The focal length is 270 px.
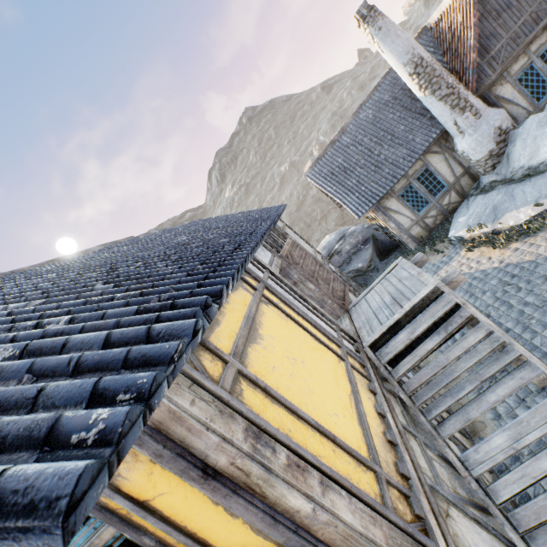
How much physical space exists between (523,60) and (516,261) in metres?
7.59

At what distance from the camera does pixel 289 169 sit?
68188 mm

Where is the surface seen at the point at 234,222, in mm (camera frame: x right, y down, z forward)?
(-1048, -1371, 7371)

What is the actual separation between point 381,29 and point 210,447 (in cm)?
1258

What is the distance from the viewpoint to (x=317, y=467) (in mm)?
2123

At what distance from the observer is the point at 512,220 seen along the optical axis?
27.5 feet

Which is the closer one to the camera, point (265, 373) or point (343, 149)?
point (265, 373)

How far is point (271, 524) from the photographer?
6.07 ft

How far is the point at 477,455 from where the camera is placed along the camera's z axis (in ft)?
12.1

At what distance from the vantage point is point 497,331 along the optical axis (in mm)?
3939

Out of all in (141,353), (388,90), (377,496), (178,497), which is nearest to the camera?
(141,353)

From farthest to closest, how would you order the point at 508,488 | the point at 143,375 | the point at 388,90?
the point at 388,90 > the point at 508,488 > the point at 143,375

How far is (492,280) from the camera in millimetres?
7805

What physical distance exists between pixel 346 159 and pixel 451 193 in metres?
4.66

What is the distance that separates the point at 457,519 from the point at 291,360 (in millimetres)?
2378

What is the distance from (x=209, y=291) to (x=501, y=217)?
10604 millimetres

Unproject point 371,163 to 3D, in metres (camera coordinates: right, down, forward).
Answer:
(4.24, -4.76, 11.86)

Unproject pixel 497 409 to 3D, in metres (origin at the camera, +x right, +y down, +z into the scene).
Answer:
(4.54, 2.77, 5.55)

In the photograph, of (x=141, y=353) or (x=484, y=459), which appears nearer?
(x=141, y=353)

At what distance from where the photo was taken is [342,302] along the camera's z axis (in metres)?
6.86

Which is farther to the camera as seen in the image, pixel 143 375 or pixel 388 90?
pixel 388 90

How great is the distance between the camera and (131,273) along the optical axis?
2.96m

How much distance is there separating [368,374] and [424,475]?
1578mm
